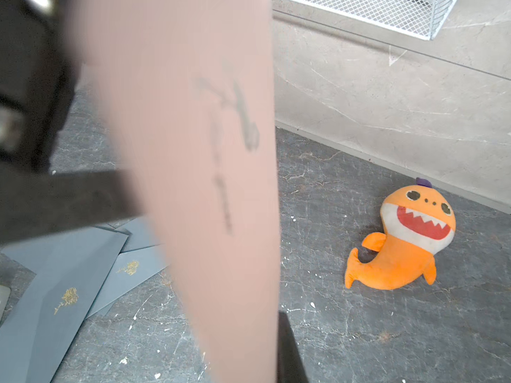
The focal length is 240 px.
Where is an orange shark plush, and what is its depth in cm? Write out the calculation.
Position in the image: (417, 212)
Edge pixels: (378, 288), (440, 193)
Span in pixels = √((440 − 378)² + (288 − 193)²) = 113 px
Real span ≈ 19.3 cm
Depth = focal length × real span / span in pixels = 240 × 19.3 / 113 = 41.0 cm
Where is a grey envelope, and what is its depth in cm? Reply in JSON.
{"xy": [19, 361], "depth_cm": 32.3}
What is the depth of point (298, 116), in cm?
59.7
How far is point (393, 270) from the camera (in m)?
0.393
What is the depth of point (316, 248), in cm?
44.6
